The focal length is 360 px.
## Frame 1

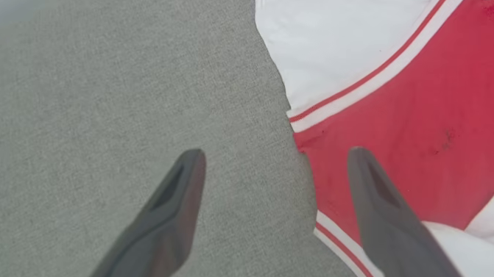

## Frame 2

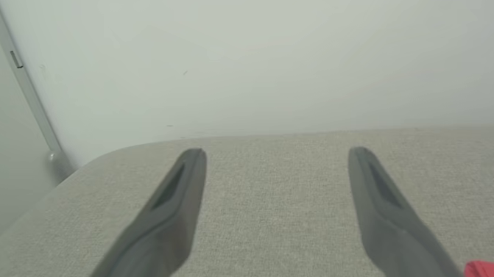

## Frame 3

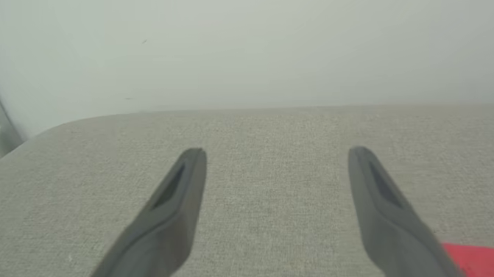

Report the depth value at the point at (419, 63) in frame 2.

Approximately 58.5 centimetres.

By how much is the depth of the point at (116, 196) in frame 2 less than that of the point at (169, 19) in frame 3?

21.3 centimetres.

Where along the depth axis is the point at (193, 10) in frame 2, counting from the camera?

Approximately 64.3 centimetres.

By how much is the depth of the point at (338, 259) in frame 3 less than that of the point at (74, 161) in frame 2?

66.1 centimetres.

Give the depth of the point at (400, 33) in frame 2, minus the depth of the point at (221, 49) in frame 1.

27.2 centimetres.

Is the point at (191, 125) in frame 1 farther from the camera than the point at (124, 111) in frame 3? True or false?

False.

